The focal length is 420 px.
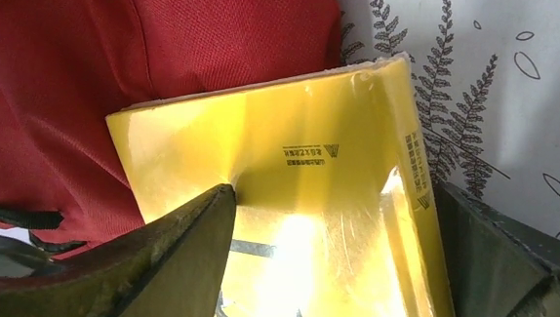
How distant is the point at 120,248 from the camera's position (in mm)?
94

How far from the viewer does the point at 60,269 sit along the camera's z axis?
0.082 metres

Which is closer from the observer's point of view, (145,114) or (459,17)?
(459,17)

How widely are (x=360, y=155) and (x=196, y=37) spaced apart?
7.6 centimetres

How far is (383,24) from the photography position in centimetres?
15.4

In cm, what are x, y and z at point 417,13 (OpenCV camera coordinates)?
(4.7, -5.0, 13.9)

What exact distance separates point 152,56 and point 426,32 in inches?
4.03

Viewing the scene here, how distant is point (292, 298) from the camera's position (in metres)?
0.156

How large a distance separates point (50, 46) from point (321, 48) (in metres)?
0.113

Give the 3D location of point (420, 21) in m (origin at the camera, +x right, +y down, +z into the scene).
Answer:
(0.048, -0.047, 0.139)

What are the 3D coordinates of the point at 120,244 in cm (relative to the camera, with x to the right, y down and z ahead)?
(-3.4, 1.9, 9.8)

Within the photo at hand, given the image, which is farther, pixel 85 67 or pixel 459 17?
pixel 85 67

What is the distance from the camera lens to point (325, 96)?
0.111m

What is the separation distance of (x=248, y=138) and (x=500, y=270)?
0.084 m

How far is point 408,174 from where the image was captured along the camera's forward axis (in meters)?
0.106

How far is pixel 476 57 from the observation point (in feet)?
0.401

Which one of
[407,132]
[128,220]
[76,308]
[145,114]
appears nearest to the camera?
[76,308]

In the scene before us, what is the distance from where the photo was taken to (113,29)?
171mm

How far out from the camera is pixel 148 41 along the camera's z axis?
0.539ft

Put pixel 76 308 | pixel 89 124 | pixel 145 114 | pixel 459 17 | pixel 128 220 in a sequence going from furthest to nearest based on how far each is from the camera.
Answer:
1. pixel 128 220
2. pixel 89 124
3. pixel 145 114
4. pixel 459 17
5. pixel 76 308

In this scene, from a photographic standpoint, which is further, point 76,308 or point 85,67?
point 85,67

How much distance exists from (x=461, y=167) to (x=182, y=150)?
0.102 meters

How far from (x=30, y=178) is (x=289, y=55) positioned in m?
0.179
